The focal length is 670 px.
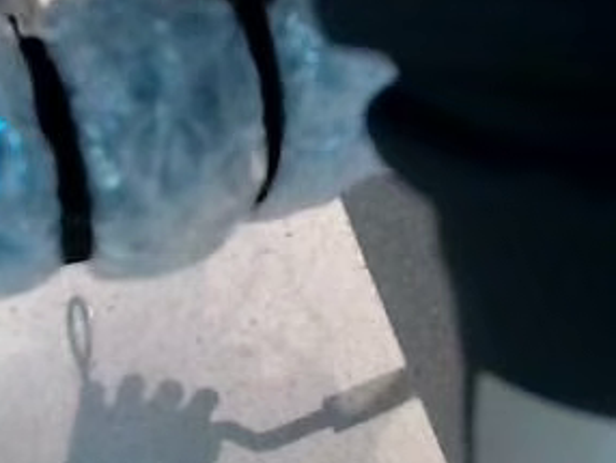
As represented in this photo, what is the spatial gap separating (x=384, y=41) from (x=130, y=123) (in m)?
0.033

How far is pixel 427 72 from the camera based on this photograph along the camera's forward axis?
0.071 meters

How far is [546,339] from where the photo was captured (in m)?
0.076

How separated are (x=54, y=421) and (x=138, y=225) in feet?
1.024

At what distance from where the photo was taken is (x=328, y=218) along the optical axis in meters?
0.467

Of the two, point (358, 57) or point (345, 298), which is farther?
point (345, 298)

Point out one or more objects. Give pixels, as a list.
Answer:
- crank handle (134, 119)

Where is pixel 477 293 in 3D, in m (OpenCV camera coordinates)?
(0.019, 0.007, 0.079)

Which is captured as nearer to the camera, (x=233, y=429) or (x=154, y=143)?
(x=154, y=143)

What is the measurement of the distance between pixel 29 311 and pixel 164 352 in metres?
0.083

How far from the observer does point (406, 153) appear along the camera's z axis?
7.6cm

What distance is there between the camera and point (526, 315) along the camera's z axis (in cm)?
7.6

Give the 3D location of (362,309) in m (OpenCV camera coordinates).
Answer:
(0.036, 0.051, 0.456)

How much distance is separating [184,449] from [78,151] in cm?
32.7

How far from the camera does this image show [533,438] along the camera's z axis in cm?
8.9

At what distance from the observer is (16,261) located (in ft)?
0.291

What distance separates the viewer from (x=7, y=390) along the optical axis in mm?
353

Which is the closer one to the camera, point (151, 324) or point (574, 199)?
point (574, 199)
